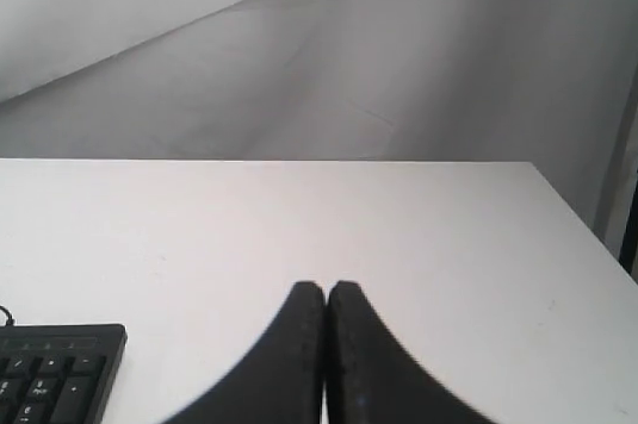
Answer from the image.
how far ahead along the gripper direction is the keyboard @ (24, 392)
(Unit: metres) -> 0.181 m
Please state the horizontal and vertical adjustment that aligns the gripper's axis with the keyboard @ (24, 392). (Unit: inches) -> 6.7 in to the left, 6.1 in down
